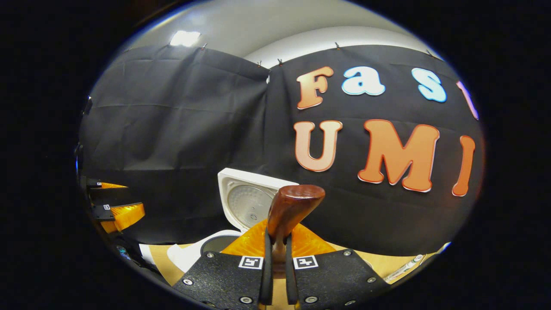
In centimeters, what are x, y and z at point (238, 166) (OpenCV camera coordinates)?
(-26.5, 6.3, 93.1)

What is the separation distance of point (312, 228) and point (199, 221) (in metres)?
0.737

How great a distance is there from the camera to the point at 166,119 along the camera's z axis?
0.557 meters

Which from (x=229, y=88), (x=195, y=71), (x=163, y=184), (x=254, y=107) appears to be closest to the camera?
(x=163, y=184)

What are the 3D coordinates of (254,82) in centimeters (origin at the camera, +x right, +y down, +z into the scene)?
(-19.1, -72.9, 100.8)

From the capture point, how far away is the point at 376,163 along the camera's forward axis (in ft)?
1.621

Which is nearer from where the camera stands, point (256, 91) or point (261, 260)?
point (261, 260)

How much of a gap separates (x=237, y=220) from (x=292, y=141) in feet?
2.144

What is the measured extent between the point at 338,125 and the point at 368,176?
31.9 cm

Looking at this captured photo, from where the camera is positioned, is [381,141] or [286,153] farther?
[286,153]

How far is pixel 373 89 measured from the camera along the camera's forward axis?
1.576 ft

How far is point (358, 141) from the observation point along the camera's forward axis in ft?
1.853

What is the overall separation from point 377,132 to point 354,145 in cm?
14.0

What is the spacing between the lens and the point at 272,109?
1041 mm

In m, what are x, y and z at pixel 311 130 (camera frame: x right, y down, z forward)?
(0.203, -0.186, 0.777)

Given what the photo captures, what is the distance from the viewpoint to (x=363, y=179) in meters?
0.540

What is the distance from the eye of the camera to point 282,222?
85 millimetres

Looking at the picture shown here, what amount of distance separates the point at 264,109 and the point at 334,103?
613 mm

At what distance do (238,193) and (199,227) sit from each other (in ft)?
2.300

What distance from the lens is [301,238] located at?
9.6 cm

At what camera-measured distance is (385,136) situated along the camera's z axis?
459 millimetres

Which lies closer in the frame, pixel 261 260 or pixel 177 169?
pixel 261 260

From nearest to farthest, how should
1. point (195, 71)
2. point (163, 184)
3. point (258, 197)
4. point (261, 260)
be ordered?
point (261, 260) < point (258, 197) < point (163, 184) < point (195, 71)
